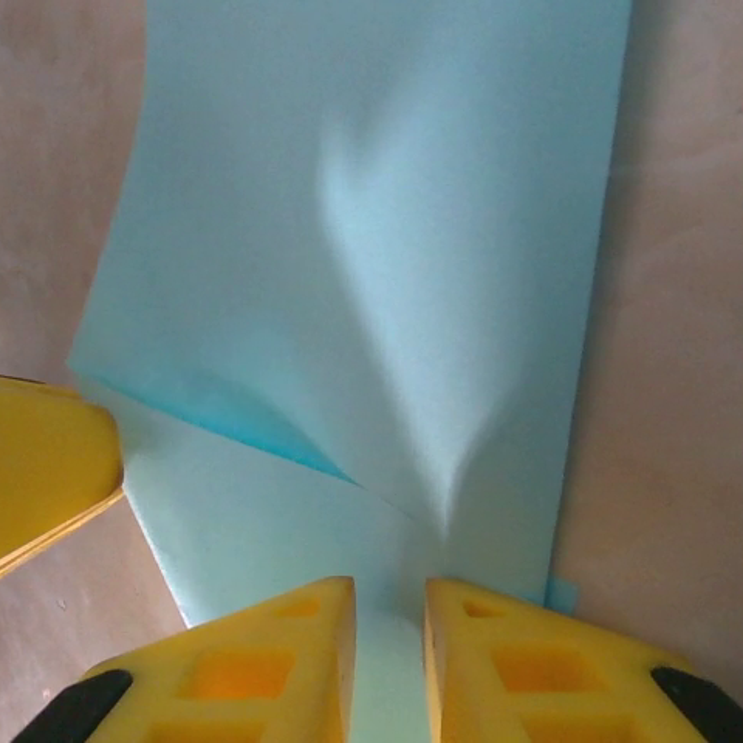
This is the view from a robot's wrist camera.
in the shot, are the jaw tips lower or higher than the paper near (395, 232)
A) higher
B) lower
B
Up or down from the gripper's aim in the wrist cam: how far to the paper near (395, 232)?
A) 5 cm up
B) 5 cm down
A
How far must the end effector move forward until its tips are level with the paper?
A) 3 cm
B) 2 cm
B
